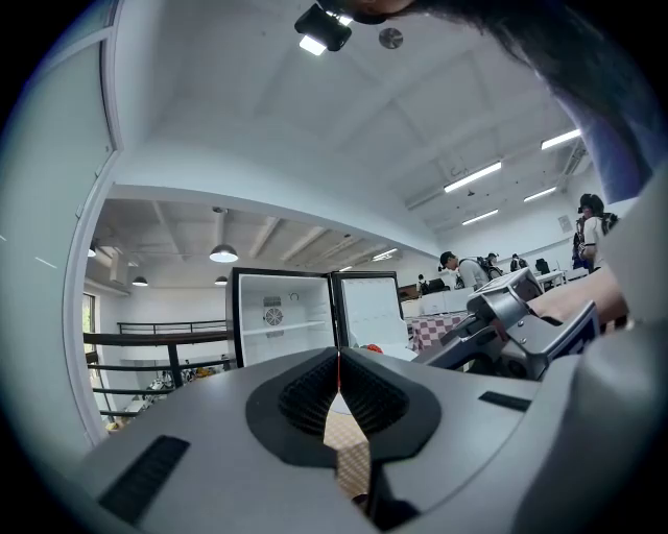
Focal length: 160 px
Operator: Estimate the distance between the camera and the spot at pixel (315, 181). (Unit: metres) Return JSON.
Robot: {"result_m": 2.05}
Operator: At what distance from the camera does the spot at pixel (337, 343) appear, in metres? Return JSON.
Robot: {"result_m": 0.66}
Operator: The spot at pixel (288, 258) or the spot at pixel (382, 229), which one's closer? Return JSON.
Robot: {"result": "spot at pixel (382, 229)"}
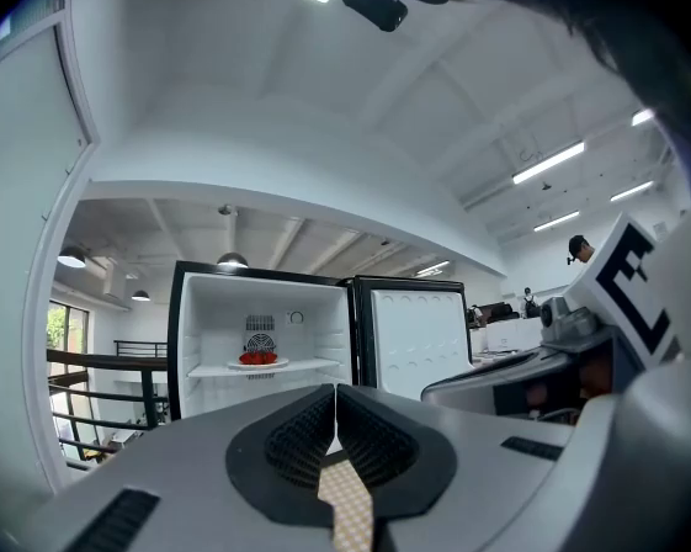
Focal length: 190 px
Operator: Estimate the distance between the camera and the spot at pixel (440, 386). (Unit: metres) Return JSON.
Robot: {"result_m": 0.11}
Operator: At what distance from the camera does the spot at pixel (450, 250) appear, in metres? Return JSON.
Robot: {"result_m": 2.82}
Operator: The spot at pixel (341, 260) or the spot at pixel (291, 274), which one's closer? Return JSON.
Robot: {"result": "spot at pixel (291, 274)"}
